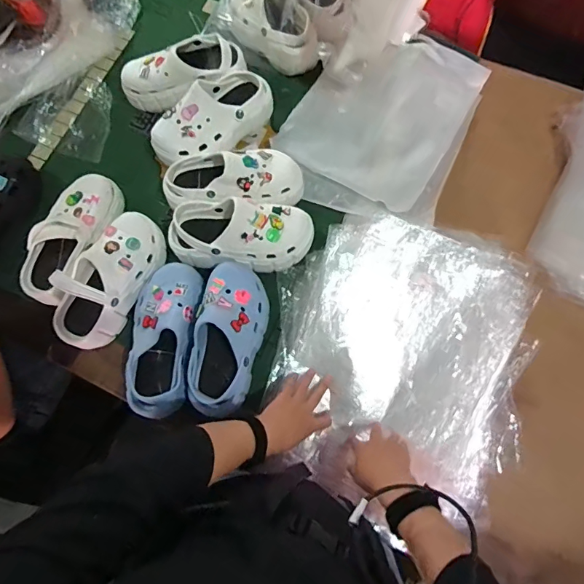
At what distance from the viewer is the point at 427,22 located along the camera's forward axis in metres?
0.84

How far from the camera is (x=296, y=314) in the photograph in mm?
714

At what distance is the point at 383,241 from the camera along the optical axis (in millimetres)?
701

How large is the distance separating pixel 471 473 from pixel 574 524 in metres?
0.18

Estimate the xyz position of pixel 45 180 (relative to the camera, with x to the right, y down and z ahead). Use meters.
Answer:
(-0.476, -0.216, 0.802)

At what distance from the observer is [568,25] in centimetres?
109.6

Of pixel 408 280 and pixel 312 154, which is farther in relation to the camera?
pixel 312 154

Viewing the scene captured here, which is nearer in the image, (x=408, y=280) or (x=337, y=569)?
(x=337, y=569)

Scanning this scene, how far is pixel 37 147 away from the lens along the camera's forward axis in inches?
32.40

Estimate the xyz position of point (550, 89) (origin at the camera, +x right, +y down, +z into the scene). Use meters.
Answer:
(0.518, -0.406, 0.834)

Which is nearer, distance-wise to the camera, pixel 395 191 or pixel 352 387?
pixel 352 387

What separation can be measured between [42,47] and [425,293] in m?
0.92

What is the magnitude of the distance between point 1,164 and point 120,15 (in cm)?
42.1

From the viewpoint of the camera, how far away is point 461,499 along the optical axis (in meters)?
0.61

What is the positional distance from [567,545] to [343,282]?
0.53 m

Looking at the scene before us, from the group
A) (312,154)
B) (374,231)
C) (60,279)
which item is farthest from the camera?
(312,154)

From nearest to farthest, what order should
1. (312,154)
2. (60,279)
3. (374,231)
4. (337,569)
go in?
(337,569), (60,279), (374,231), (312,154)

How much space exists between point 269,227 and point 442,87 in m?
0.48

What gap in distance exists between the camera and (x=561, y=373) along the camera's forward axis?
699 millimetres

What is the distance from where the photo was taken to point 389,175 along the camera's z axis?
0.79 metres

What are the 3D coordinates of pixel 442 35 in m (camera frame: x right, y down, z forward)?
(0.319, -0.545, 0.881)

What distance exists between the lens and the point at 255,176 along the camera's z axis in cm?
71.7

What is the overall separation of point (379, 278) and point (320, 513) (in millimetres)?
378
